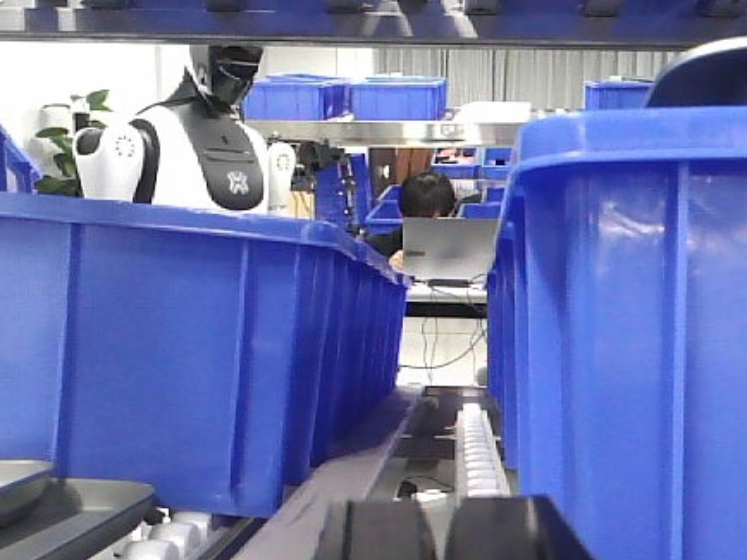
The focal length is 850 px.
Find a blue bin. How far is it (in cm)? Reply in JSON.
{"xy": [95, 338], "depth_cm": 48.3}
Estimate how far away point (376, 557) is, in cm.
9.8
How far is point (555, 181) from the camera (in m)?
0.25
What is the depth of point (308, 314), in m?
0.50
